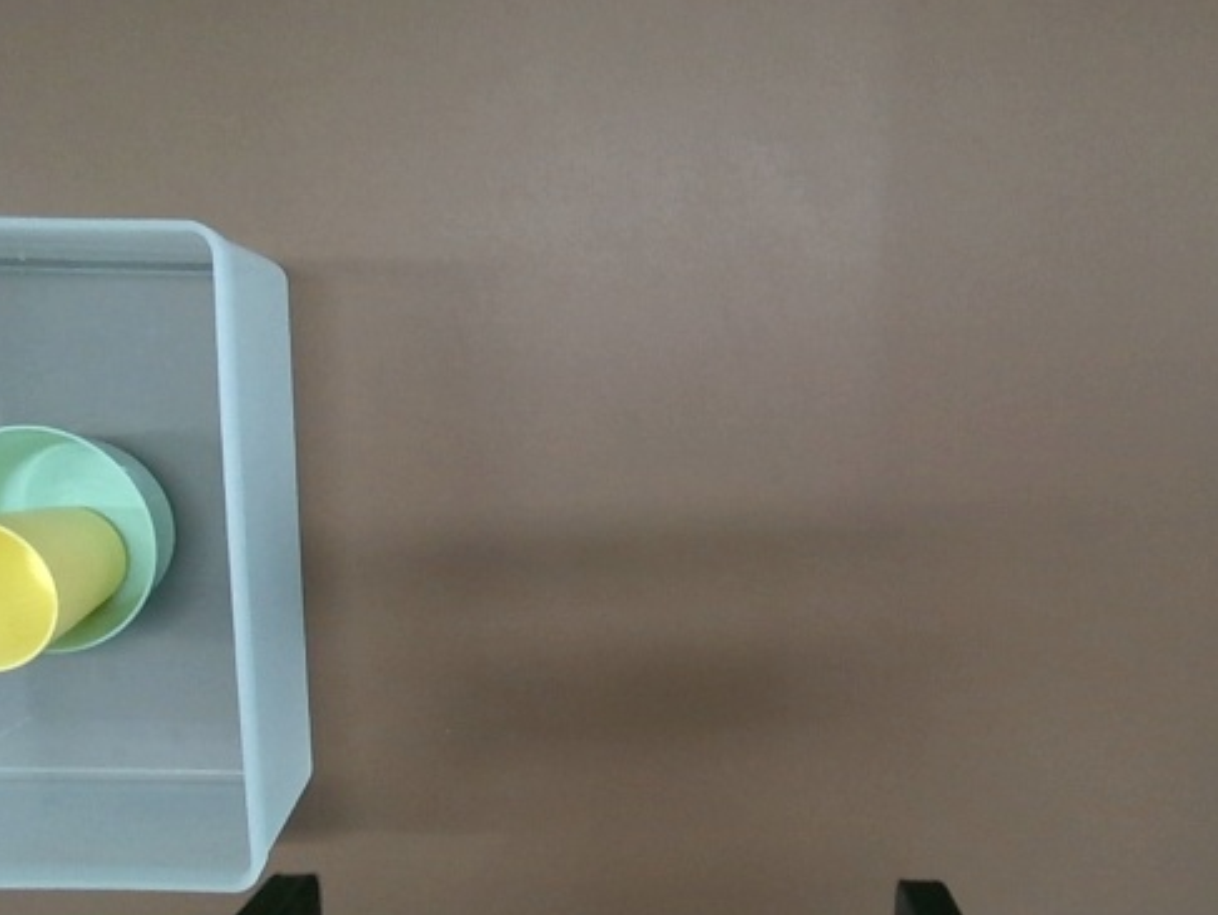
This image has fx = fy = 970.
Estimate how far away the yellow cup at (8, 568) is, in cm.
47.5
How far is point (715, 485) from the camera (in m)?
0.547
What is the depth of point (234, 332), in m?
0.440
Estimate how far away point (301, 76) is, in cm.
50.2
